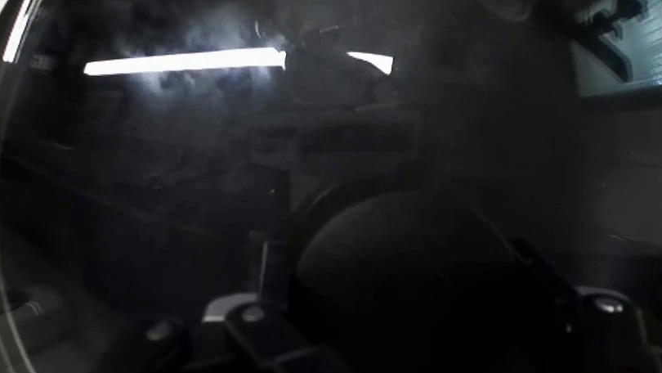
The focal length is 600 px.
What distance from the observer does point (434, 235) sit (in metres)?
0.149

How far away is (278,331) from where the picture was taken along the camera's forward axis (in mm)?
111

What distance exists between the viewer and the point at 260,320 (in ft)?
0.377

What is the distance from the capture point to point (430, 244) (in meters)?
0.148

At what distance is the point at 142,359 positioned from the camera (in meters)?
0.104

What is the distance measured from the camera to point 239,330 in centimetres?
11.1

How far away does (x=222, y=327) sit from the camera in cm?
11.7

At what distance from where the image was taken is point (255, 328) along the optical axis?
0.112 metres
